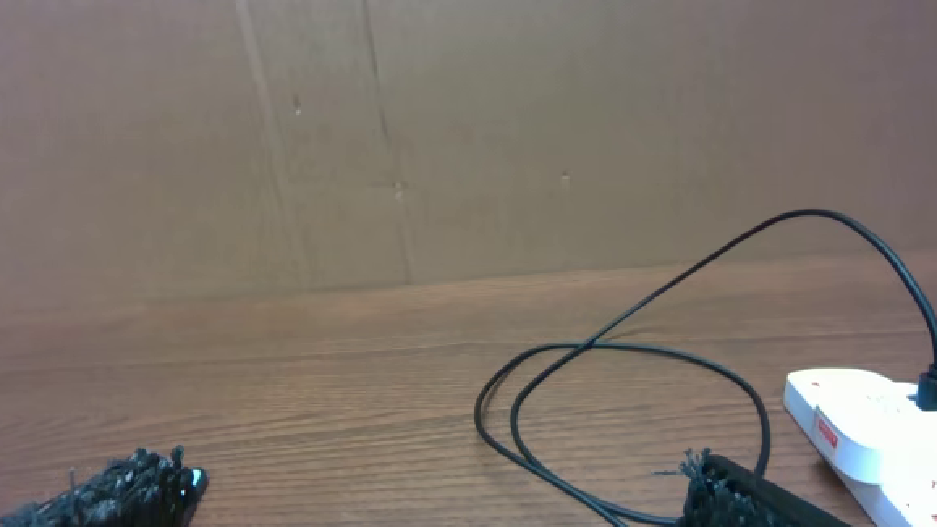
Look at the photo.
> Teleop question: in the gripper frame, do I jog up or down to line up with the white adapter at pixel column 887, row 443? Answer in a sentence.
In the end effector's frame, the vertical direction toward the white adapter at pixel column 887, row 443 is down.
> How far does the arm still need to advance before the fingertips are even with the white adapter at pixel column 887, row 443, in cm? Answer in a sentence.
Only counting the approach direction, the white adapter at pixel column 887, row 443 is forward of the fingertip plane by 13.3 cm.
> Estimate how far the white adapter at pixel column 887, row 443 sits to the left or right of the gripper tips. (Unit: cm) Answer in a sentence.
The left-right offset of the white adapter at pixel column 887, row 443 with respect to the end effector is 22.2 cm right.
